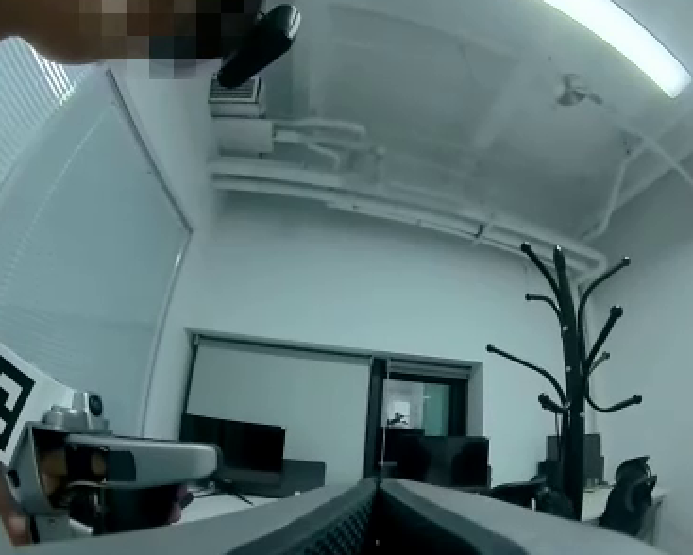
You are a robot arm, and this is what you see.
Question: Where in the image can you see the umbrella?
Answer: I don't see any umbrella in this image.

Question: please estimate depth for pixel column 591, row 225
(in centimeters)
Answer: Around 235 cm.

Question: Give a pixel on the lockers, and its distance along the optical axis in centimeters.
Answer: The camera can't see the lockers from here.

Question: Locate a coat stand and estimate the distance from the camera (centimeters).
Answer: column 574, row 365, 50 cm

